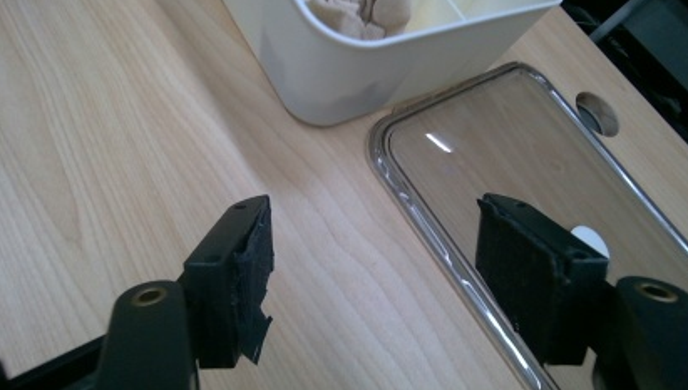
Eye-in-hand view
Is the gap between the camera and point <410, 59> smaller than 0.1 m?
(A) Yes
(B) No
(B)
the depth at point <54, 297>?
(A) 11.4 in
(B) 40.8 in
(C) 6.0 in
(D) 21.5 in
(C)
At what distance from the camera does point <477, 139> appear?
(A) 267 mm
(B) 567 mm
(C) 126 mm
(A)
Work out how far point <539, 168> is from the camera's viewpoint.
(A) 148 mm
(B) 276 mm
(B)
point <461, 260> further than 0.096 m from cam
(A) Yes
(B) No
(A)
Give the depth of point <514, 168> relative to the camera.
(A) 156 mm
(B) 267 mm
(B)
